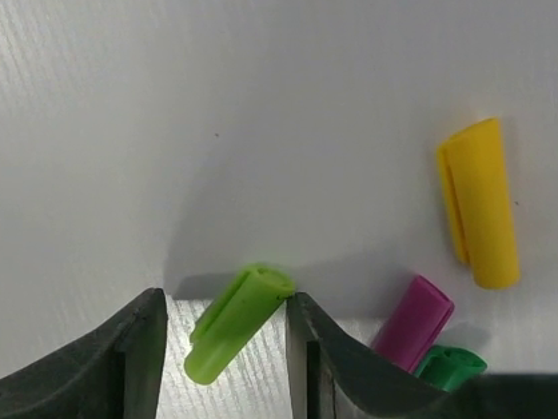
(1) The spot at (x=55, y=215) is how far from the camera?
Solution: 14.7 cm
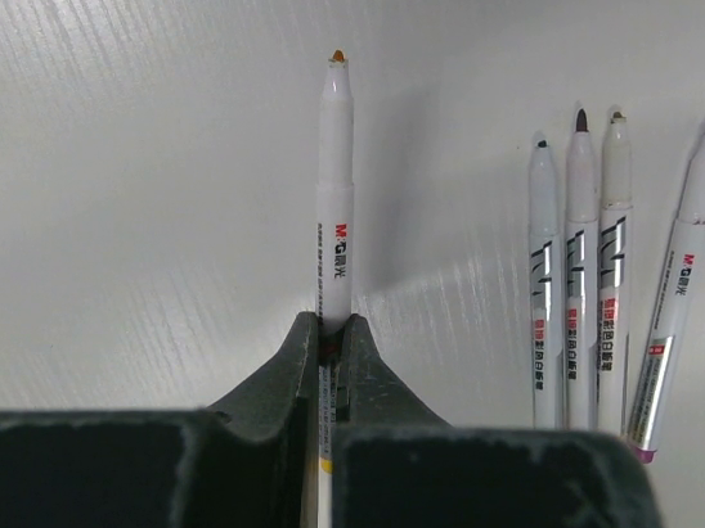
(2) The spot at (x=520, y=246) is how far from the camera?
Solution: 17.3 cm
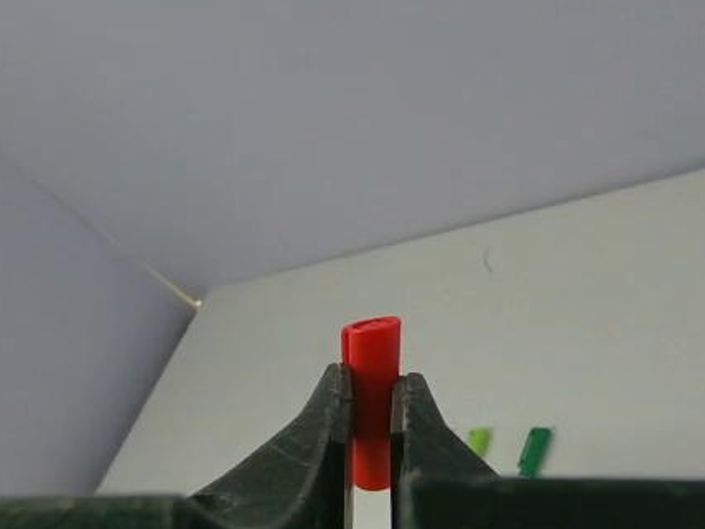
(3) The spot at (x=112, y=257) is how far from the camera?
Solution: 92.9 cm
